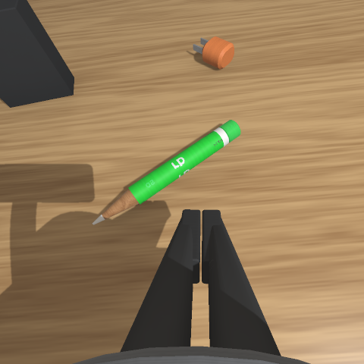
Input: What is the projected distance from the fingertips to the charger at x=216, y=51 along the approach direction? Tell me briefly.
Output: 7 inches or so.
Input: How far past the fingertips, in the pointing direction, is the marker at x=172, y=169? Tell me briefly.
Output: Something like 3 inches.
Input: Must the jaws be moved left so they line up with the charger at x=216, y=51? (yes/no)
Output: No.
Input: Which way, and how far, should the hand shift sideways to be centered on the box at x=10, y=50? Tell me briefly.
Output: 6 inches left, more or less.
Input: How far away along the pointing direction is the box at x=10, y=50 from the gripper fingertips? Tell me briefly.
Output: Approximately 5 inches.
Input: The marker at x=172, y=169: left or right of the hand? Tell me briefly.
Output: Left, that's it.
